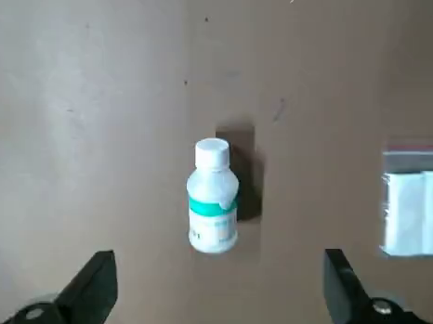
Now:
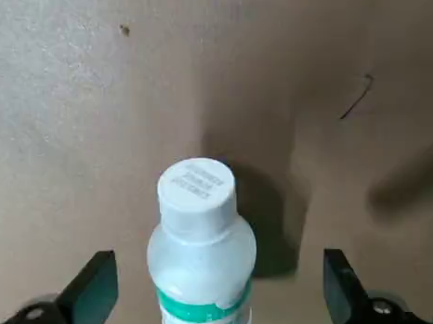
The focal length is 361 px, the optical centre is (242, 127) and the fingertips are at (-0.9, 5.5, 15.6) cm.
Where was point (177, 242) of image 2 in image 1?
[201, 170]
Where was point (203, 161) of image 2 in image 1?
[214, 137]
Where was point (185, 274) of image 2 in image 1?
[204, 186]
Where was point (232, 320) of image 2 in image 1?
[227, 220]
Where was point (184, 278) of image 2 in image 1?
[203, 188]
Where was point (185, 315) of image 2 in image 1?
[202, 211]
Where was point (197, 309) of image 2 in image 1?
[209, 206]
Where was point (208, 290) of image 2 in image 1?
[215, 194]
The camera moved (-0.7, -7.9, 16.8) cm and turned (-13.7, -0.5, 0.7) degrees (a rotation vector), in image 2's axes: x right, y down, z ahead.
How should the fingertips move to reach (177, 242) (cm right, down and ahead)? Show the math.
Same point in image 1: (201, 170)
Lens distortion: small
With the camera's turn undone = (201, 170) rotated by (13.7, 0.5, -0.7) degrees = (204, 84)
Parallax in y = 84 - 242 = -158 px
Pixels from centre = 84 - 127 = -43 px
Depth = (focal length × move down - pixels from centre × move ahead) / parallax = (361 × (-7.9) - (-43) × 16.8) / (-158) = (-2851.9 - (-722.4)) / (-158) = -2129.5 / (-158) = 13.5 cm
Right of the camera = (x - centre x) × depth / focal length = (177 - 242) × 13.5 / 361 = -2.4 cm
Down from the camera = (y - centre y) × depth / focal length = (242 - 127) × 13.5 / 361 = 4.3 cm
From the fingertips = (right, down, depth) - fingertips = (-2.4, 4.3, 13.5) - (-0.9, 5.5, 15.6) = (-1.5, -1.2, -2.1) cm
Would the fingertips close on that exact spot? maybe
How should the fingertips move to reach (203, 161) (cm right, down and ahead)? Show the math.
Same point in image 1: (214, 137)
Lens distortion: small
With the camera's turn undone = (214, 137) rotated by (13.7, 0.5, -0.7) degrees = (216, 50)
Parallax in y = 50 - 161 = -111 px
Pixels from centre = 50 - 127 = -77 px
Depth = (focal length × move down - pixels from centre × move ahead) / parallax = (361 × (-7.9) - (-77) × 16.8) / (-111) = (-2851.9 - (-1293.6)) / (-111) = -1558.3 / (-111) = 14.0 cm
Right of the camera = (x - centre x) × depth / focal length = (203 - 242) × 14.0 / 361 = -1.5 cm
Down from the camera = (y - centre y) × depth / focal length = (161 - 127) × 14.0 / 361 = 1.3 cm
From the fingertips = (right, down, depth) - fingertips = (-1.5, 1.3, 14.0) - (-0.9, 5.5, 15.6) = (-0.6, -4.2, -1.6) cm
Would the fingertips close on that exact spot? no
